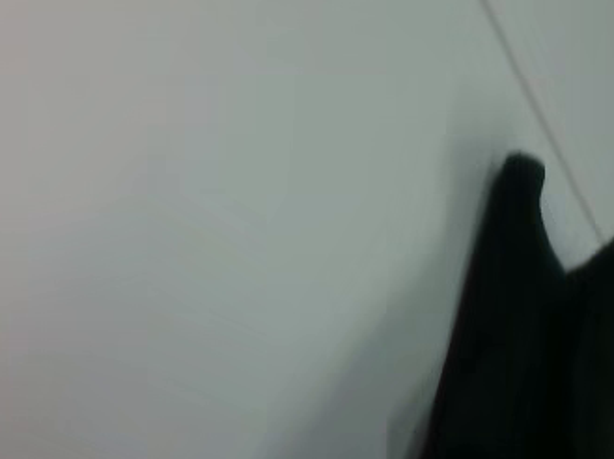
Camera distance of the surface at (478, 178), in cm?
30.4 cm.
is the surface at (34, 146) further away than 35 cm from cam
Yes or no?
No.
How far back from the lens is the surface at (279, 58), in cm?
22.6 cm.
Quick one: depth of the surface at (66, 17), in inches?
6.8 in.
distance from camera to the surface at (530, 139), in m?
0.352 m.
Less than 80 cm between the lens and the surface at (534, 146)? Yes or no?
Yes.
